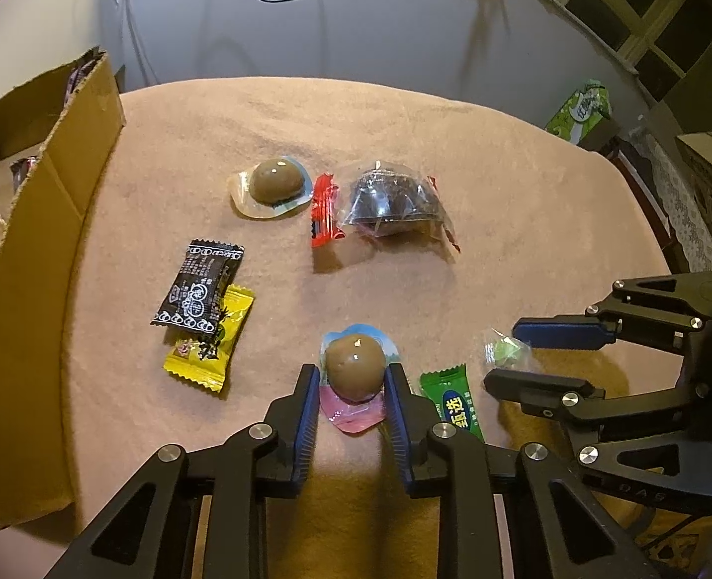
The spot at pixel <325, 471> nearer to the lens than the spot at pixel <532, 76>? Answer in JSON.
Answer:
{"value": true}
Give a pixel on a red sachet, and its distance along the optical axis in mm. Answer in JSON.
Answer:
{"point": [324, 210], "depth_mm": 135}
Give an estimate of the distance between the spot at pixel <200, 338> and the black packet at <199, 287>. [mm] Answer in JSON.
Answer:
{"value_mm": 21}
camera to the pink table cloth at <458, 163> distance pls
[mm] Answer in JSON.
Answer:
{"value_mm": 202}
how much behind the spot at pixel <427, 369> is the spot at pixel <247, 63>
[mm] Answer in JSON.
Answer:
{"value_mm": 338}
